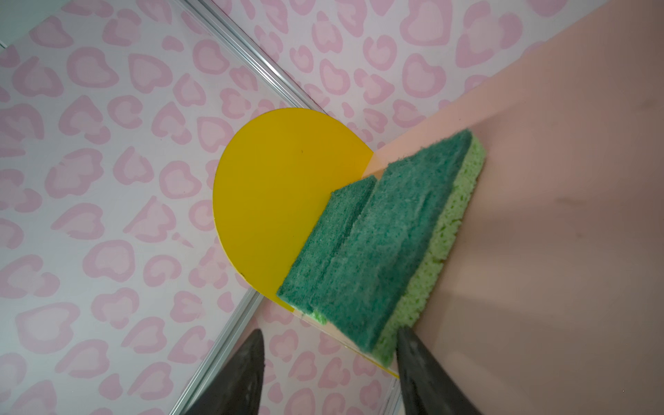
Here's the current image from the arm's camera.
Along the tool axis, the green sponge at [347, 202] sits beyond the tool tip by 12 cm.
Relative to my fingers, the green sponge at [347, 202] is on my right.
